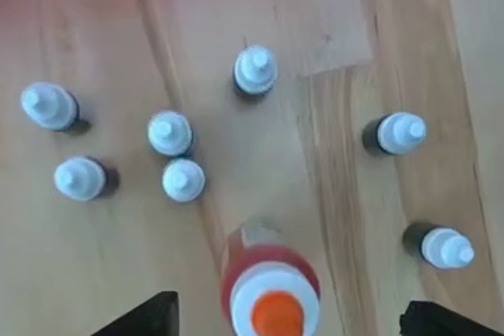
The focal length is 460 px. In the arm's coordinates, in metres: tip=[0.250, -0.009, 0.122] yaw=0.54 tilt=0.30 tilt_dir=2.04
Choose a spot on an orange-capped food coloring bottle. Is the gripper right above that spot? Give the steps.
Orange-capped food coloring bottle: pixel (270, 282)
Where the gripper would land: (289, 298)
Gap right in the picture ≈ -0.005 m
Gap up in the picture ≈ 0.004 m
Picture right, in the arm's axes = (cos(yaw), sin(yaw)) = (cos(0.54), sin(0.54)) = (0.858, 0.514)
Picture up, in the arm's axes = (-sin(yaw), cos(yaw)) = (-0.514, 0.858)
Move = gap right * picture right + gap up * picture up = -0.005 * (0.858, 0.514) + 0.004 * (-0.514, 0.858) = (-0.006, 0.001) m
New position = tip + move = (0.250, -0.009) + (-0.006, 0.001) = (0.244, -0.008) m
Length of the move = sqrt((-0.006)^2 + 0.001^2) = 0.006 m
Lined up (within 0.02 m)? 0.006 < 0.02, so yes
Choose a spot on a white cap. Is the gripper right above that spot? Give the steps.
White cap: pixel (448, 251)
Where the gripper would land: (289, 298)
Gap right in the picture ≈ 0.075 m
Gap up in the picture ≈ 0.008 m
Picture right, in the arm's axes = (cos(yaw), sin(yaw)) = (cos(0.54), sin(0.54)) = (0.858, 0.514)
Picture up, in the arm's axes = (-sin(yaw), cos(yaw)) = (-0.514, 0.858)
Move = gap right * picture right + gap up * picture up = 0.075 * (0.858, 0.514) + 0.008 * (-0.514, 0.858) = (0.060, 0.045) m
New position = tip + move = (0.250, -0.009) + (0.060, 0.045) = (0.310, 0.036) m
Length of the move = sqrt(0.060^2 + 0.045^2) = 0.075 m
Lined up (within 0.02 m)? 0.075 >= 0.02, so no
